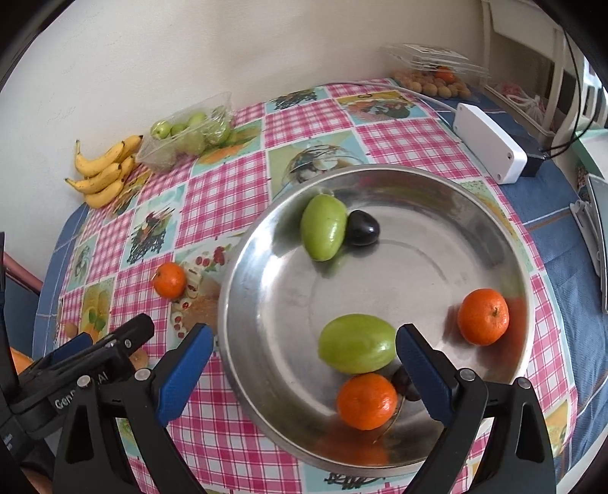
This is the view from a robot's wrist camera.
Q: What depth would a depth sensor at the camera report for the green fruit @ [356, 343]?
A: 0.126 meters.
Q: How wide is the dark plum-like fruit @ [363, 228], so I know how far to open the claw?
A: 0.027 meters.
